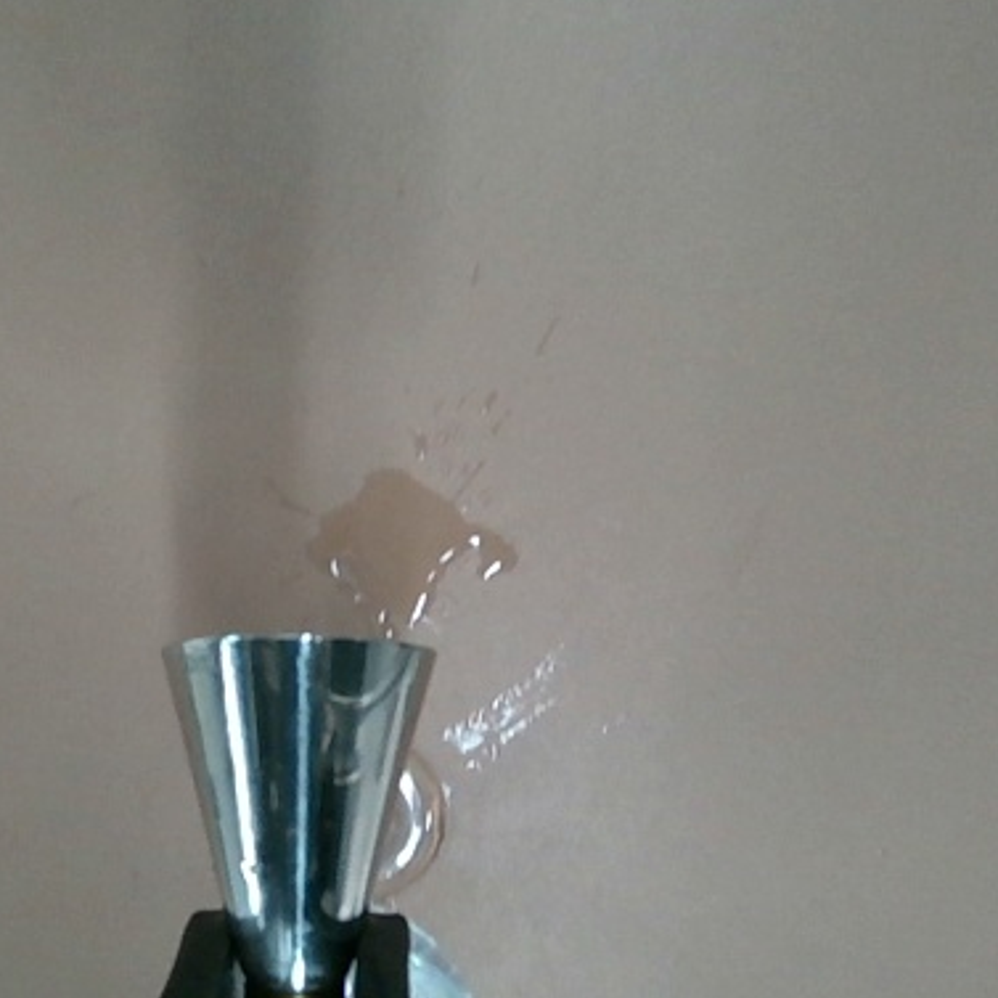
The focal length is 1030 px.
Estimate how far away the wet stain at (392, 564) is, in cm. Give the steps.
Actual size ≈ 4.7 cm
Opposite edges: (355, 601), (454, 506)
Size in the image = √((454 − 355)² + (601 − 506)²) = 137 px
Distance = focal length × actual size / size in the image = 1030 × 4.7 / 137 = 35.3 cm
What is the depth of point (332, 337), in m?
0.335
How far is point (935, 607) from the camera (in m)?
0.353
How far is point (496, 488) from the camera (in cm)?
34.6
